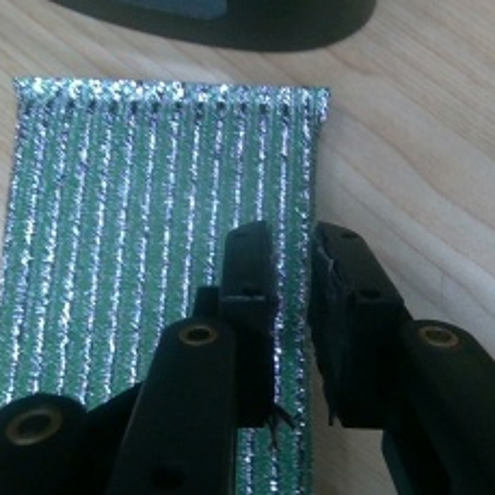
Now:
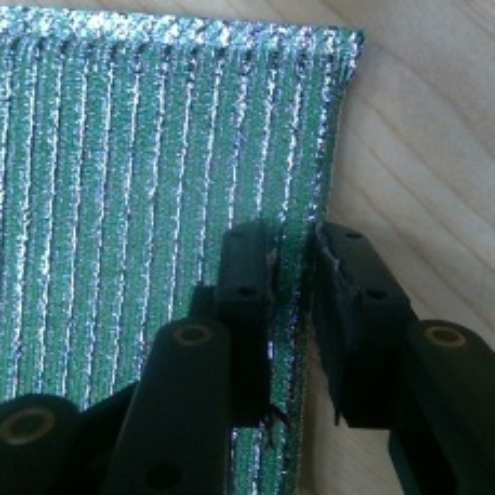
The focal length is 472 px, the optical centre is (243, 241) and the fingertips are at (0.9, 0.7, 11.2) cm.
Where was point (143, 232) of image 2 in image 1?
[159, 248]
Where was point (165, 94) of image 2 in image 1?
[177, 136]
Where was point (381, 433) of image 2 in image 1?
[375, 433]
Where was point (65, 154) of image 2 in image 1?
[91, 186]
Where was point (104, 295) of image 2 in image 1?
[123, 306]
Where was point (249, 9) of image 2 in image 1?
[236, 82]
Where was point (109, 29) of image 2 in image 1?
[127, 92]
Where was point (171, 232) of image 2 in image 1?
[184, 246]
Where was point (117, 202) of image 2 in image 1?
[136, 223]
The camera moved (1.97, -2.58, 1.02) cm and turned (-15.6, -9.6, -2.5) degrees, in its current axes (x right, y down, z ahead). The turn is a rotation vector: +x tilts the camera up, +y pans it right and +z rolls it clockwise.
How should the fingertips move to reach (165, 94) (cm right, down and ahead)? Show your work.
Match in image 1: (177, 136)
Lens distortion: small
Without the rotation = (177, 136) rotated by (15.6, 9.6, 2.5) degrees = (262, -11)
Parallax in y = -11 - 94 = -105 px
Pixels from centre = -11 - 241 = -252 px
Depth = (focal length * move down - pixels from centre * move ahead) / parallax = (472 * (-2.58) - (-252) * 1.02) / (-105) = (-1217.76 - (-257.04)) / (-105) = -960.72 / (-105) = 9.1 cm
Right of the camera = (x - centre x) * depth / focal length = (165 - 243) * 9.1 / 472 = -1.5 cm
Down from the camera = (y - centre y) * depth / focal length = (94 - 241) * 9.1 / 472 = -2.8 cm
Offset = (right, down, depth) - fingertips = (-1.5, -2.8, 9.1) - (0.9, 0.7, 11.2) = (-2.4, -3.5, -2.1) cm
Between the fingers? no
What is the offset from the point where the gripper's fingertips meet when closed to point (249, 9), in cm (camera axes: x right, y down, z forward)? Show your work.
Match in image 1: (236, 82)
Lens distortion: small
Without the rotation = (236, 82) rotated by (15.6, 9.6, 2.5) degrees = (332, -82)
Parallax in y = -82 - 9 = -91 px
Pixels from centre = -82 - 241 = -323 px
Depth = (focal length * move down - pixels from centre * move ahead) / parallax = (472 * (-2.58) - (-323) * 1.02) / (-91) = (-1217.76 - (-329.46)) / (-91) = -888.3 / (-91) = 9.8 cm
Right of the camera = (x - centre x) * depth / focal length = (249 - 243) * 9.8 / 472 = 0.1 cm
Down from the camera = (y - centre y) * depth / focal length = (9 - 241) * 9.8 / 472 = -4.8 cm
Offset = (right, down, depth) - fingertips = (0.1, -4.8, 9.8) - (0.9, 0.7, 11.2) = (-0.8, -5.5, -1.4) cm
Between the fingers? no
